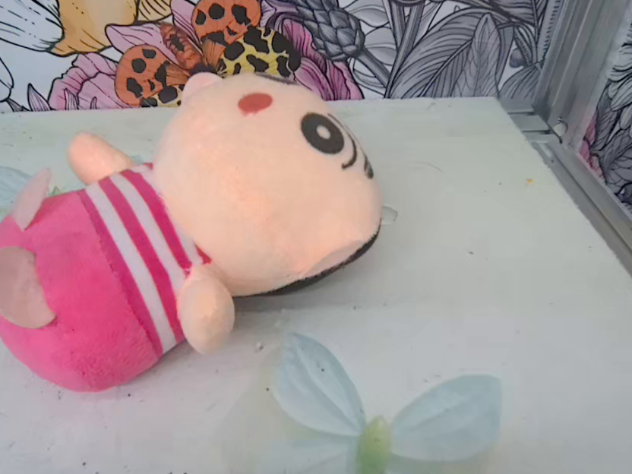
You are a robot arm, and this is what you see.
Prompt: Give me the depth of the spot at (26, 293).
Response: about 0.184 m

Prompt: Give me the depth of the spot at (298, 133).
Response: about 0.223 m

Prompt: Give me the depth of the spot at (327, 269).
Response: about 0.232 m

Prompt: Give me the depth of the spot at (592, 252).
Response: about 0.305 m

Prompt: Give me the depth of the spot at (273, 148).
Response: about 0.216 m

